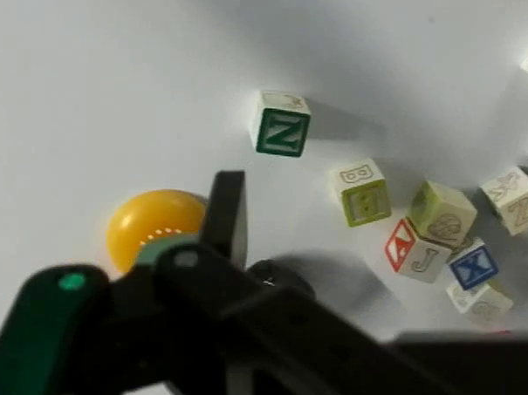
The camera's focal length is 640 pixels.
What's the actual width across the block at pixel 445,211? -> approx. 1.7 inches
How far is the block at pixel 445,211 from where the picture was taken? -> approx. 16.8 inches
